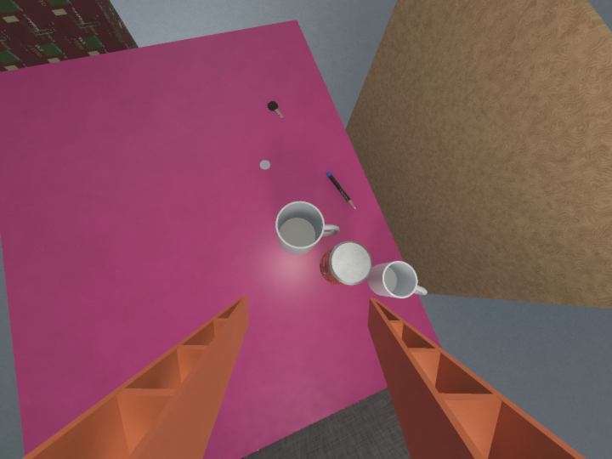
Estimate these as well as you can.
Prompt: Report the depth difference of the surface at 308,61 with respect to the coin @ 264,165.
1) 7.9 cm 2) 14.3 cm
Response: 1) 7.9 cm

Prompt: Report the depth difference of the key @ 274,107 with respect to the can @ 346,263.
1) 10.7 cm 2) 17.8 cm 3) 6.5 cm
Response: 2) 17.8 cm

Prompt: What's the distance to the surface at 225,294 from the camera position?
1) 45.4 cm 2) 99.7 cm
Response: 1) 45.4 cm

Prompt: Which is the more faraway one, the pencil @ 340,189 or the surface at 281,48?
1) the surface at 281,48 2) the pencil @ 340,189
Response: 1) the surface at 281,48

Prompt: The mug @ 301,228: less than 100 cm from camera?
1) No 2) Yes
Response: 2) Yes

Prompt: Give me the depth of the surface at 337,350.
1) 45.0 cm 2) 98.3 cm 3) 214.7 cm 4) 469.3 cm
Response: 1) 45.0 cm

Prompt: What's the distance from my viewpoint to the surface at 453,92?
1) 221.0 cm 2) 116.4 cm 3) 61.3 cm 4) 419.7 cm
Response: 3) 61.3 cm

